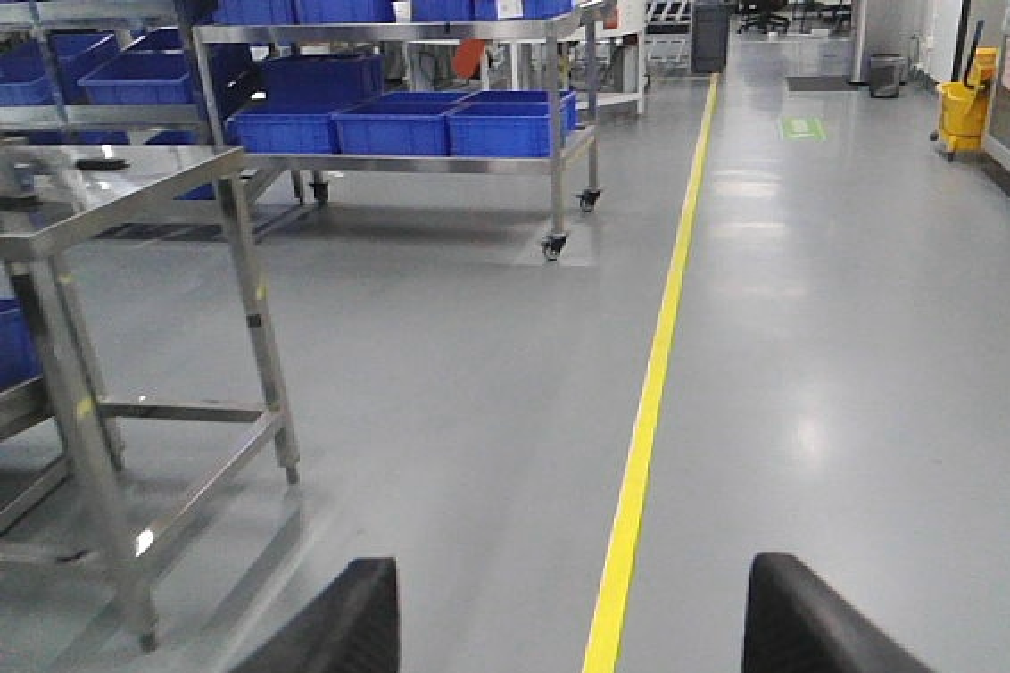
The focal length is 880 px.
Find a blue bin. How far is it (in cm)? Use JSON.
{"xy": [382, 125], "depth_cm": 361.7}
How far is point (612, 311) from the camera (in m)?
3.085
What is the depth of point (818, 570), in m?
1.786
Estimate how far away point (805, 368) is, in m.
2.621
